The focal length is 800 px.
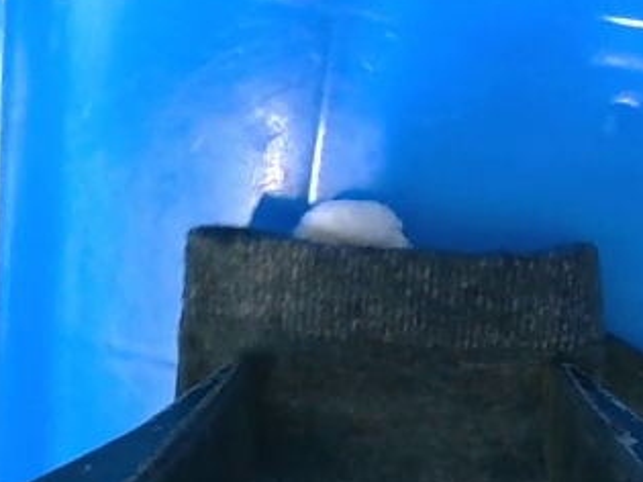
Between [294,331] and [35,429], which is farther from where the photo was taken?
[35,429]

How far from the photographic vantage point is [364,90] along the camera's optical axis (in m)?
0.150

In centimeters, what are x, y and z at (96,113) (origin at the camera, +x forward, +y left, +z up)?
(16.3, 4.3, 2.5)

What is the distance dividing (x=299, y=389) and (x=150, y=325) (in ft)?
0.135

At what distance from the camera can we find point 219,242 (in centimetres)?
14.8

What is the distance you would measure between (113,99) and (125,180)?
0.016 meters

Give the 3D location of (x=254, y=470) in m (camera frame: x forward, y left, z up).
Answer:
(0.150, 0.012, -0.043)

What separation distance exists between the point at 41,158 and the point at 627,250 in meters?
0.115

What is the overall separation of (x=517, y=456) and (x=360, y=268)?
0.148 ft

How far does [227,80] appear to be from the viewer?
0.510 feet

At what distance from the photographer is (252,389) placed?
143 mm

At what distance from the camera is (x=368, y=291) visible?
141 millimetres

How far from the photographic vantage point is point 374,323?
0.141 m

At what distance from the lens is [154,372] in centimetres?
17.3

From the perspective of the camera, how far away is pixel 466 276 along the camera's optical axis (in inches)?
5.45

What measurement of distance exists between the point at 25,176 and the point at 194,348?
5.1cm

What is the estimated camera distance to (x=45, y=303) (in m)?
0.173

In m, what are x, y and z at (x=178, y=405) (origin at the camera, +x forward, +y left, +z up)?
(0.121, 0.021, -0.024)

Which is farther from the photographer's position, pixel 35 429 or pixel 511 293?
pixel 35 429

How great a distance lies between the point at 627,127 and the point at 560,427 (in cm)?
5.5
